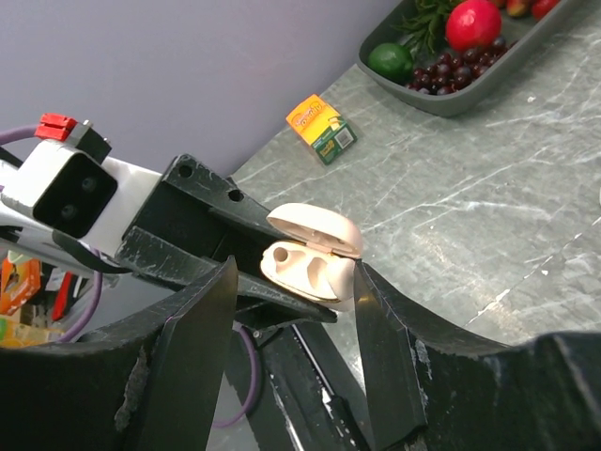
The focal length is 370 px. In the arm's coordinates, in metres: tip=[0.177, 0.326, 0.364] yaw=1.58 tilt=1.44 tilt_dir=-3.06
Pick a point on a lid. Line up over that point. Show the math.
Lid: pixel (307, 223)
Where the gripper would land: (329, 293)
Offset right in the image: about 0.000 m
Offset up in the image: about 0.028 m
Image right, in the arm's axes = (cos(yaw), sin(yaw)) = (cos(1.58), sin(1.58)) = (-0.009, 1.000)
Image up, in the arm's axes = (-sin(yaw), cos(yaw)) = (-1.000, -0.009)
Move = offset right * image right + offset up * image up = 0.000 * (-0.009, 1.000) + 0.028 * (-1.000, -0.009) = (-0.028, 0.000) m
Goal = tip + move = (0.177, 0.326) + (-0.028, 0.000) = (0.149, 0.326) m
Distance to move = sqrt((-0.028)^2 + 0.000^2) = 0.028 m
Already lined up (within 0.02 m)? 0.028 >= 0.02, so no
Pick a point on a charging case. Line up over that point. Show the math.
Charging case: pixel (312, 265)
Where the gripper would land: (329, 293)
Offset right in the image: about -0.007 m
Offset up in the image: about 0.014 m
Image right, in the arm's axes = (cos(yaw), sin(yaw)) = (cos(1.58), sin(1.58)) = (-0.009, 1.000)
Image up, in the arm's axes = (-sin(yaw), cos(yaw)) = (-1.000, -0.009)
Move = offset right * image right + offset up * image up = -0.007 * (-0.009, 1.000) + 0.014 * (-1.000, -0.009) = (-0.014, -0.007) m
Goal = tip + move = (0.177, 0.326) + (-0.014, -0.007) = (0.163, 0.319) m
Distance to move = sqrt((-0.014)^2 + (-0.007)^2) = 0.016 m
Already lined up (within 0.02 m)? 0.016 < 0.02, so yes
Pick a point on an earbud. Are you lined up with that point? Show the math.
Earbud: pixel (341, 270)
Where the gripper would land: (329, 293)
Offset right in the image: about 0.009 m
Offset up in the image: about 0.008 m
Image right, in the arm's axes = (cos(yaw), sin(yaw)) = (cos(1.58), sin(1.58)) = (-0.009, 1.000)
Image up, in the arm's axes = (-sin(yaw), cos(yaw)) = (-1.000, -0.009)
Move = offset right * image right + offset up * image up = 0.009 * (-0.009, 1.000) + 0.008 * (-1.000, -0.009) = (-0.008, 0.009) m
Goal = tip + move = (0.177, 0.326) + (-0.008, 0.009) = (0.169, 0.335) m
Distance to move = sqrt((-0.008)^2 + 0.009^2) = 0.012 m
Lined up (within 0.02 m)? 0.012 < 0.02, so yes
